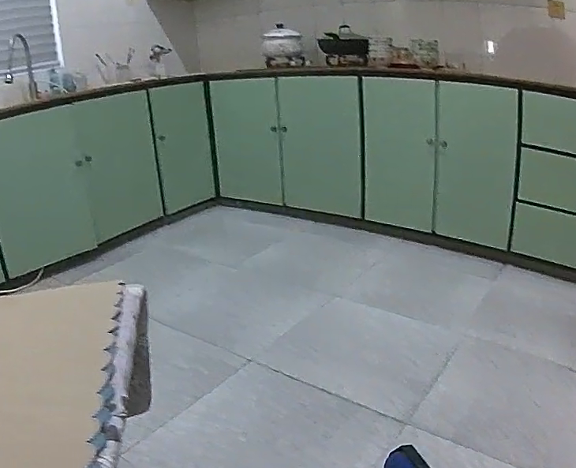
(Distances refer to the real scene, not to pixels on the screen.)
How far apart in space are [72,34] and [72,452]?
264.3 centimetres

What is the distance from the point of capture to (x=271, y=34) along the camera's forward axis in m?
2.519

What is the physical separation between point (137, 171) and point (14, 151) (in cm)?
66.8

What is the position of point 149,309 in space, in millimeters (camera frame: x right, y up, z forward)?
(-486, -264, 1643)

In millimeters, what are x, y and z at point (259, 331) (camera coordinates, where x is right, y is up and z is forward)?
(-85, -304, 1491)

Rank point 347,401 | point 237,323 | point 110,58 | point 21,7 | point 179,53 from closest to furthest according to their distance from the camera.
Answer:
point 347,401 < point 237,323 < point 21,7 < point 110,58 < point 179,53

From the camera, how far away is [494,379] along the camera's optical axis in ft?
4.054

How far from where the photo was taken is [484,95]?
181.9 centimetres

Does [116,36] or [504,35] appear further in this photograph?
[116,36]

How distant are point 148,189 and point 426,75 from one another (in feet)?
4.709

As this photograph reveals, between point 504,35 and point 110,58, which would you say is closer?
point 504,35

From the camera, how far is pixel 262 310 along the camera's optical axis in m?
1.615

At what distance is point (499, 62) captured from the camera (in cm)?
220.0

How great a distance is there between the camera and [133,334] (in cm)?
53.8

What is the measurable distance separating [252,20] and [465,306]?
2226 millimetres

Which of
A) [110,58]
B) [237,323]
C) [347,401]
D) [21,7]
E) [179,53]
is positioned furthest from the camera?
[179,53]

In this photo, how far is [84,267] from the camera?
2019mm

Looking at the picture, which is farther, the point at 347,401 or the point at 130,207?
the point at 130,207

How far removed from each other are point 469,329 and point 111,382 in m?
1.301

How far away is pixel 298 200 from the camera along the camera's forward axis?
2.524 metres

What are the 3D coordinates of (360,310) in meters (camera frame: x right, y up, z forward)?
(0.248, -0.249, 1.603)

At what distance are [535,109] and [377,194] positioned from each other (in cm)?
85.6

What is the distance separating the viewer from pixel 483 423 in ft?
3.498
